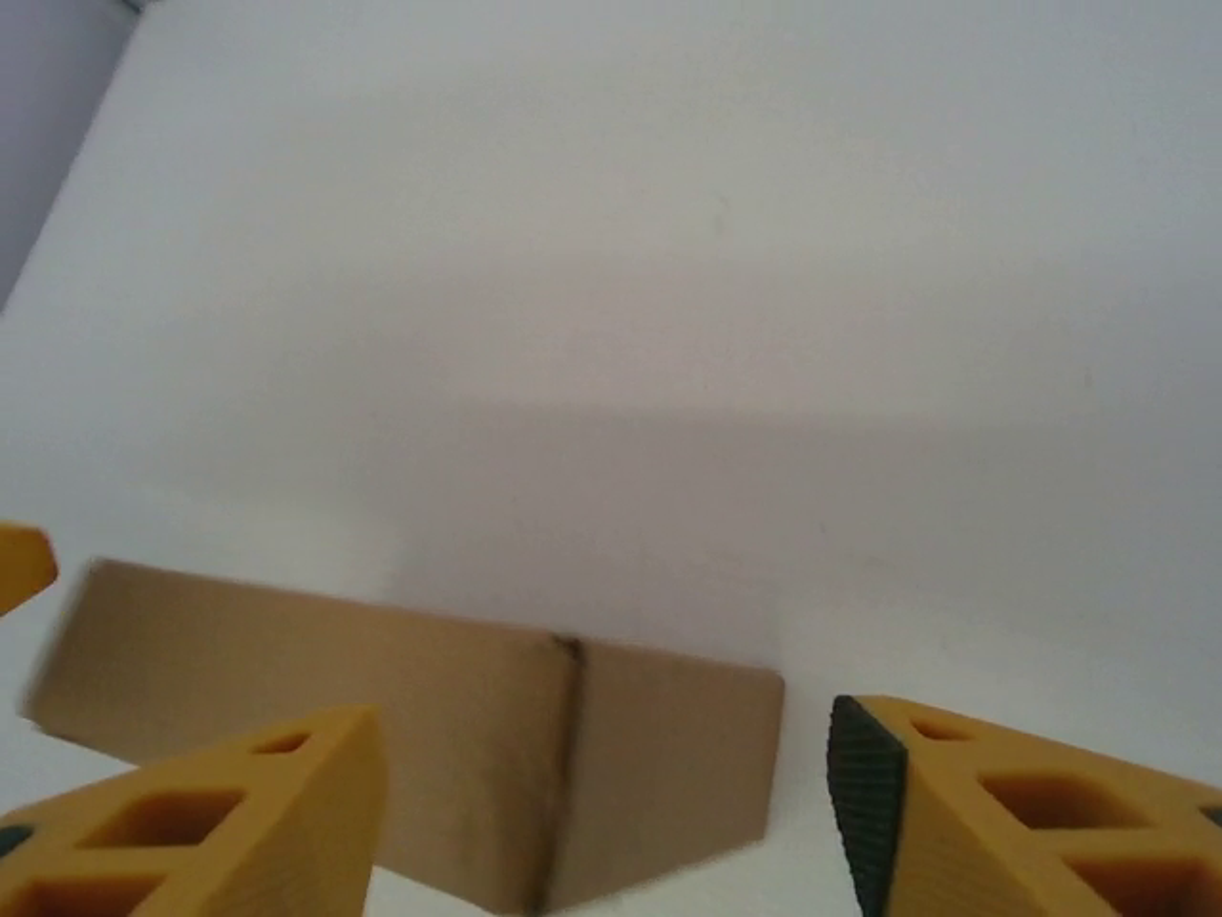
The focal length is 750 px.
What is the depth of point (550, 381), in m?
0.264
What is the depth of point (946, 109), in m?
0.221
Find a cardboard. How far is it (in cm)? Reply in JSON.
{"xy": [566, 772], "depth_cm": 11.3}
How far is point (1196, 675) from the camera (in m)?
0.152
